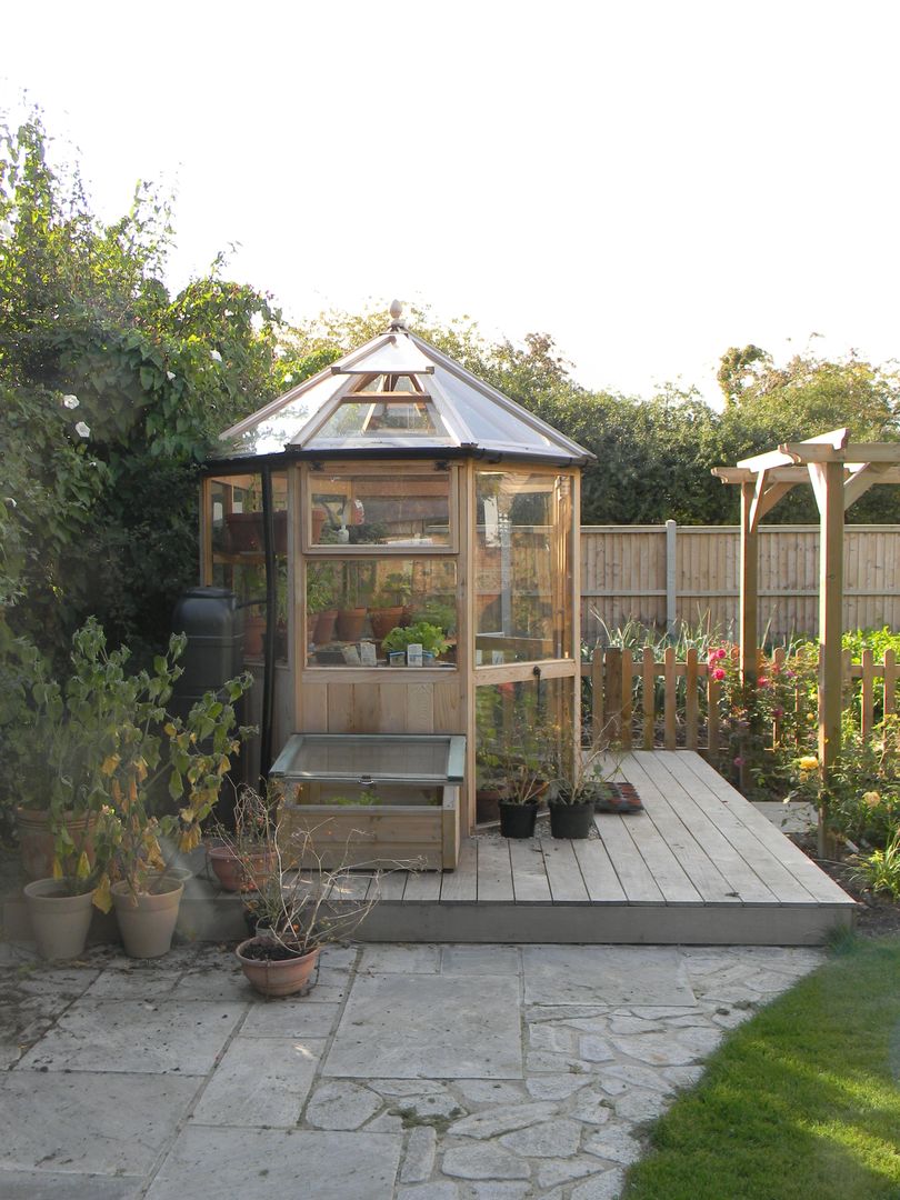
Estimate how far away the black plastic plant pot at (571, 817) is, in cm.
579.7
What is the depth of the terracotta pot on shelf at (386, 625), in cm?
587.9
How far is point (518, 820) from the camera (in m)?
5.809
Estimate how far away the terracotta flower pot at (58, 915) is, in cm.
461.7
